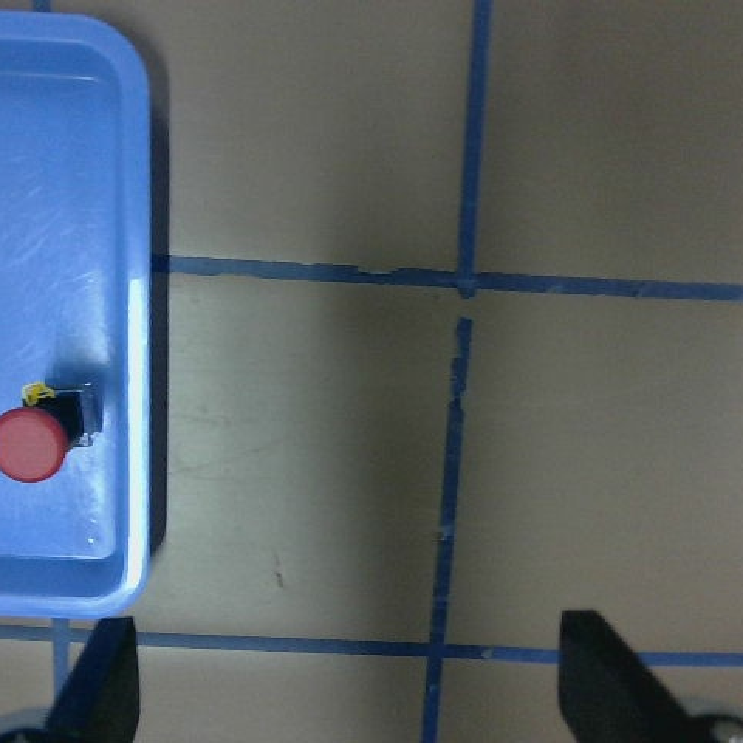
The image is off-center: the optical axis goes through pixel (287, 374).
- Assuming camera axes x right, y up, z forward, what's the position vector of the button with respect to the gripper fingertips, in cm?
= (-14.1, 2.4, 19.5)
